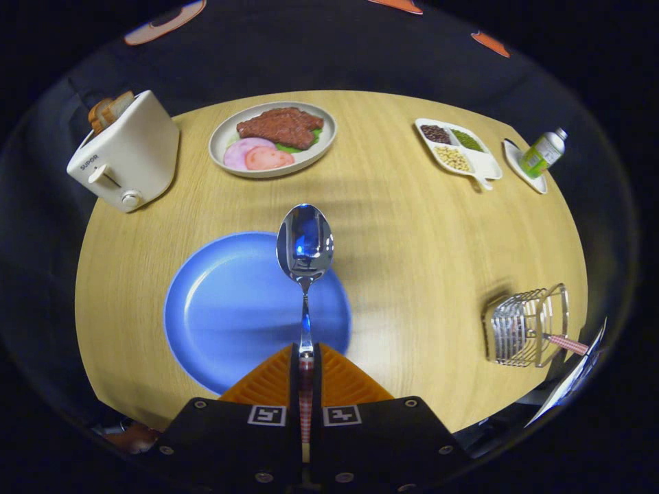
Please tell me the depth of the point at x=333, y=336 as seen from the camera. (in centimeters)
21.2 cm
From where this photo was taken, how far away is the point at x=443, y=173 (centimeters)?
30.8 cm
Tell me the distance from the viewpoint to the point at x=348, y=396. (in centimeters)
7.8 cm
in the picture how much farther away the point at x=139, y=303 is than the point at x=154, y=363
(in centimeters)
3.1 cm
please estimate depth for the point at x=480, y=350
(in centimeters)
21.2 cm
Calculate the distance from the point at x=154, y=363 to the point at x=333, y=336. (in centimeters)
25.8 cm
